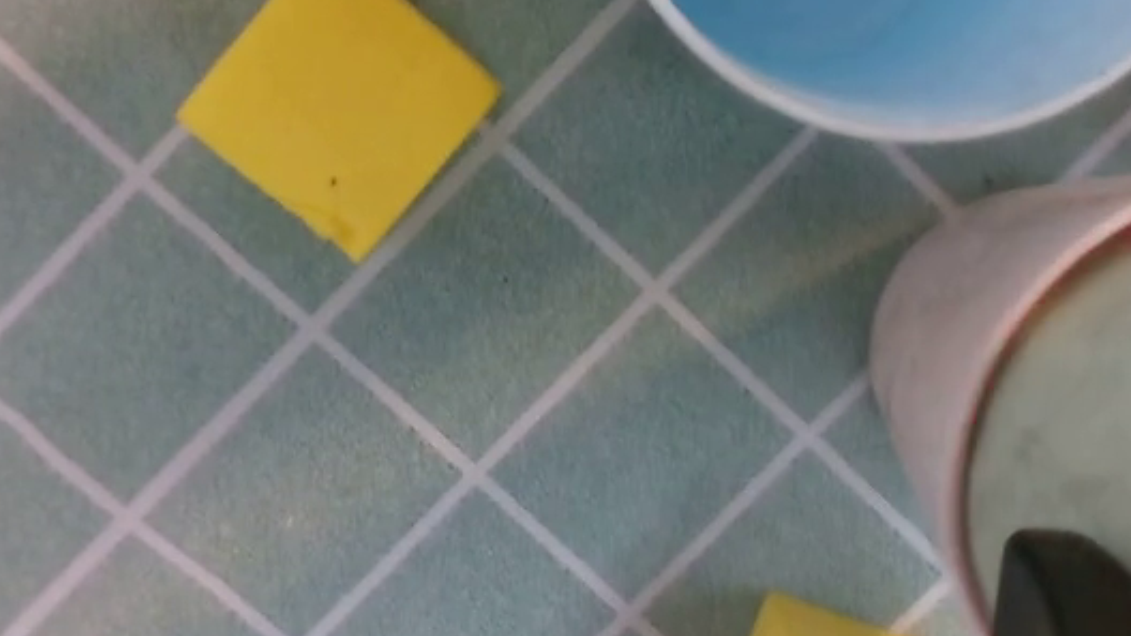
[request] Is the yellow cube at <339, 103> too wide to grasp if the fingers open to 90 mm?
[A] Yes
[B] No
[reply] B
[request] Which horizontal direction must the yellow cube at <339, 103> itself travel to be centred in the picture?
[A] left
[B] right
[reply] B
